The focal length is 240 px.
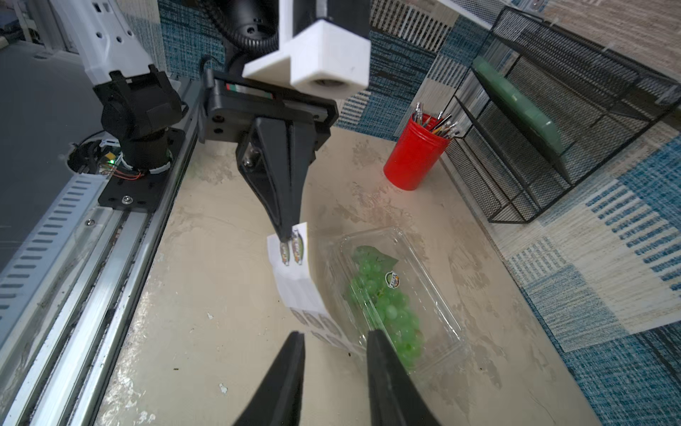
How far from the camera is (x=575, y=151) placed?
0.497 m

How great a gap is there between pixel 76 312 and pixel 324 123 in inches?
13.70

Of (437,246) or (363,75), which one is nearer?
(363,75)

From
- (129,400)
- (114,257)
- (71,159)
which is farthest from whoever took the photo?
(71,159)

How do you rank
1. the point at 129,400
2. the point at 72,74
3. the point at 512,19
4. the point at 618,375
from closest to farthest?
the point at 129,400
the point at 618,375
the point at 72,74
the point at 512,19

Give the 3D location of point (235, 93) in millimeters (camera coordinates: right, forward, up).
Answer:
(-66, 158, 72)

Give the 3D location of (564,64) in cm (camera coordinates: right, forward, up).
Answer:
(44.1, 46.2, 26.5)

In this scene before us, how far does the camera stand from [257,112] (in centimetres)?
16.4

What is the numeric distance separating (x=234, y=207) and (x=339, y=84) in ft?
1.174

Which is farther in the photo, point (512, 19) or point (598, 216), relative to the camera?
point (512, 19)

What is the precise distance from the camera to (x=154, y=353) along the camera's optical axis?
27.2 cm

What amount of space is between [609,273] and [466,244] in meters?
0.240

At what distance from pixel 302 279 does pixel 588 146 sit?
631 mm

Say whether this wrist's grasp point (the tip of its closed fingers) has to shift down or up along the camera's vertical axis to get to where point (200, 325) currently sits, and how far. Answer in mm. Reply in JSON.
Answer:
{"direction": "down", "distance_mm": 84}

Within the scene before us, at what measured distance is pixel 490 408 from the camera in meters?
0.360

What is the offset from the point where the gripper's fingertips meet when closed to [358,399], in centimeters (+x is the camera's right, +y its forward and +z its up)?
(2.8, 21.5, -17.8)

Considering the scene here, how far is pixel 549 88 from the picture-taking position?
1.801 ft

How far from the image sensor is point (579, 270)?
19.05 inches

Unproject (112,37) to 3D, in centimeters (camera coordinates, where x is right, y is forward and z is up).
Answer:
(-27.2, 28.9, 19.6)

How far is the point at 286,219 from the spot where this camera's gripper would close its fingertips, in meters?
0.101

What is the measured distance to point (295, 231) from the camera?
176 mm

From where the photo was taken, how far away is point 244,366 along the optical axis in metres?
0.292

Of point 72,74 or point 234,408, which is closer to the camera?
point 234,408

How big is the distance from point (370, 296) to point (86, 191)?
1.488ft

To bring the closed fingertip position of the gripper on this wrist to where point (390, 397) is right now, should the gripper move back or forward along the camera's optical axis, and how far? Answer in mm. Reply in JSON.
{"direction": "back", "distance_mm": 30}

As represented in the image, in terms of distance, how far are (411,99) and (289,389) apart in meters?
0.822

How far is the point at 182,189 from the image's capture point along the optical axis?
16.38 inches
